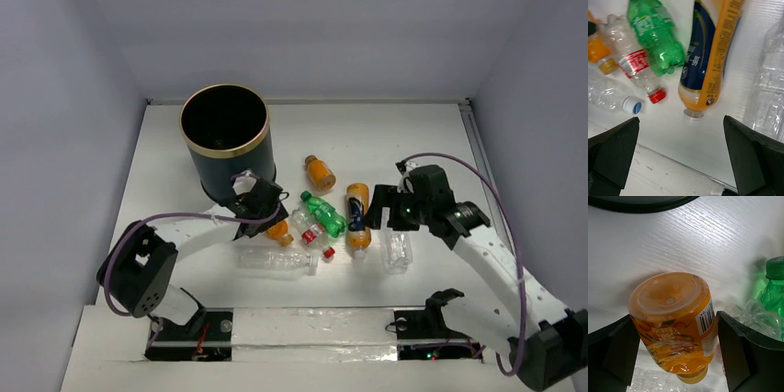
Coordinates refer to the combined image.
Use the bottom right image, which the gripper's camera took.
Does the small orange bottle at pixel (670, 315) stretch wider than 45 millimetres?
yes

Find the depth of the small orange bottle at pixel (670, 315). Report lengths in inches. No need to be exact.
around 4 inches

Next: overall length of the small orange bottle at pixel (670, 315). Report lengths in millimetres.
around 109 millimetres

